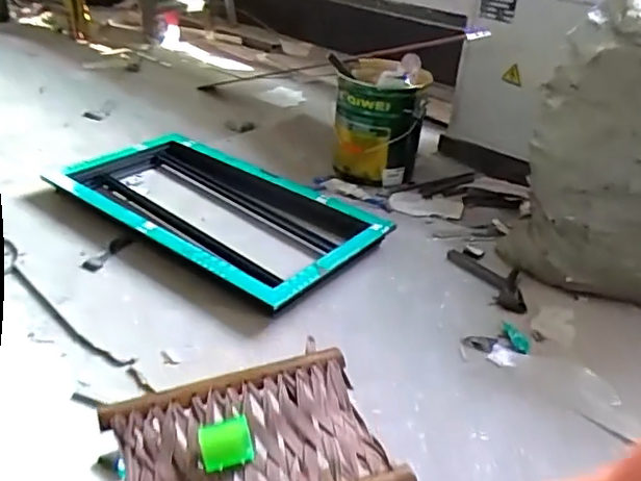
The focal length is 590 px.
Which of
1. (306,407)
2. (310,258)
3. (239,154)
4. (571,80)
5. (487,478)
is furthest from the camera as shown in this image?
(239,154)

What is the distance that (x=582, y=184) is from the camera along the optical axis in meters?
1.27

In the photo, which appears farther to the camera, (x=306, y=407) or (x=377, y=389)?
(x=377, y=389)

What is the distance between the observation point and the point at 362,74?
1982mm

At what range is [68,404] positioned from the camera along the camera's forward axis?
1.08 m

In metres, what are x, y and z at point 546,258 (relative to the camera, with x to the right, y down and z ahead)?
(0.570, 0.046, 1.495)

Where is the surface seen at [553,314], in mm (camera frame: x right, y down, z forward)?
(543, 174, 1385)

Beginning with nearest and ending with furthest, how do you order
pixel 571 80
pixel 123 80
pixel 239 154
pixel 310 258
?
1. pixel 571 80
2. pixel 310 258
3. pixel 239 154
4. pixel 123 80

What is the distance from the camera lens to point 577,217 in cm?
132.8

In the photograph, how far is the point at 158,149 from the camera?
1.87m

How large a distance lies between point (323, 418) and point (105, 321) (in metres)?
0.67

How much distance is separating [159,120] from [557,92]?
57.08 inches

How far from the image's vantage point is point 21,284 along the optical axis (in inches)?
51.64

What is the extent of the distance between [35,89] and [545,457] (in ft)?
7.55

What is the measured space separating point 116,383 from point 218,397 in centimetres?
45.2

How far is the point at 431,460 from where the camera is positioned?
1.03 metres

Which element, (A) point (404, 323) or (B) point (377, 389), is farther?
(A) point (404, 323)

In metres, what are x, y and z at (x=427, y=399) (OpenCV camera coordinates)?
(0.205, 0.305, 1.140)

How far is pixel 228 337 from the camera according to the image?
128.7 centimetres

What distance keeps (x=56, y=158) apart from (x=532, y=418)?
167.5 cm

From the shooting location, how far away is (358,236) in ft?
4.97

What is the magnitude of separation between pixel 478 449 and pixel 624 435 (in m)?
0.28

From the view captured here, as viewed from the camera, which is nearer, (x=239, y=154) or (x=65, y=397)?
(x=65, y=397)
